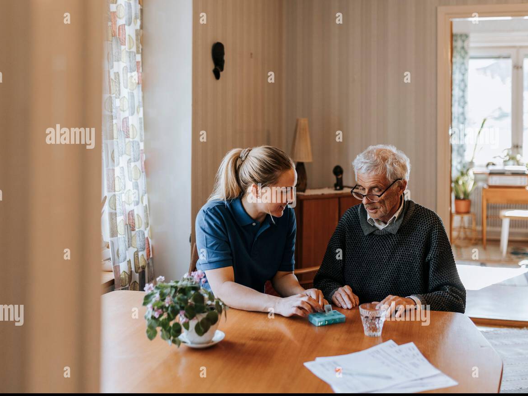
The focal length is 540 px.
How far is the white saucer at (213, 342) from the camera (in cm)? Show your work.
Edge pixels: (182, 344), (225, 334)
True size ≈ 11.4 cm
Size in pixels = √((225 - 182)² + (344 - 334)²) = 44 px
Depth = focal length × true size / size in pixels = 540 × 11.4 / 44 = 139.9 cm
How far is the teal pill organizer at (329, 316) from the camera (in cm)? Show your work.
Edge pixels: (308, 321), (344, 315)
True size ≈ 11.1 cm
Size in pixels = √((344 - 308)² + (321 - 315)²) = 36 px
Depth = focal length × true size / size in pixels = 540 × 11.1 / 36 = 166.5 cm
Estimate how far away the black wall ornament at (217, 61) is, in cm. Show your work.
Edge pixels: (217, 41), (217, 80)
True size ≈ 21.9 cm
Size in pixels = 80 - 41 = 39 px
Depth = focal length × true size / size in pixels = 540 × 21.9 / 39 = 303.2 cm
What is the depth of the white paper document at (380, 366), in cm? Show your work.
Edge pixels: (304, 365), (434, 366)
True size ≈ 30.7 cm
Size in pixels = √((434 - 304)² + (366 - 365)²) = 130 px
Depth = focal length × true size / size in pixels = 540 × 30.7 / 130 = 127.5 cm
